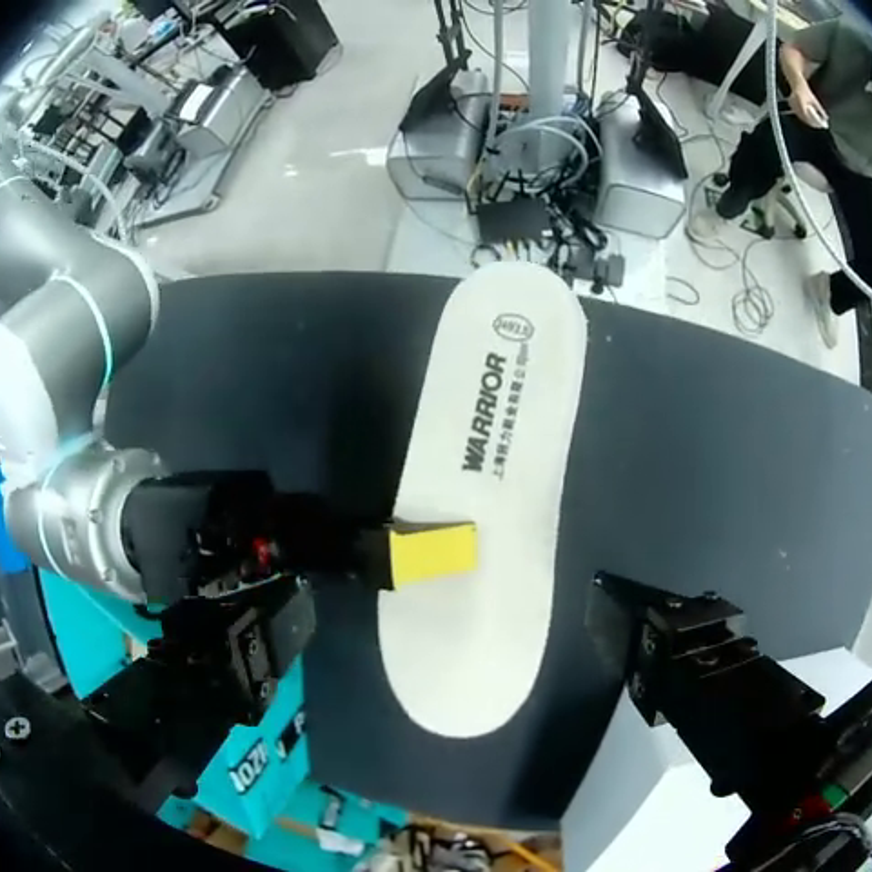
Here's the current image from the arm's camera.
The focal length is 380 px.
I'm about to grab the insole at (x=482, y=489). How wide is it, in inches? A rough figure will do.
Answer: 3 inches, roughly.
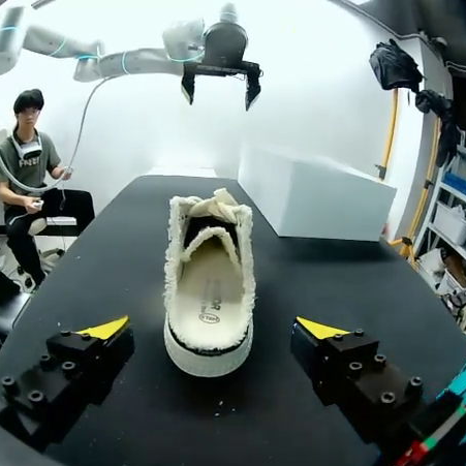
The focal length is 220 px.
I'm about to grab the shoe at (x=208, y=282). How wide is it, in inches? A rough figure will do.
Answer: 3 inches, roughly.
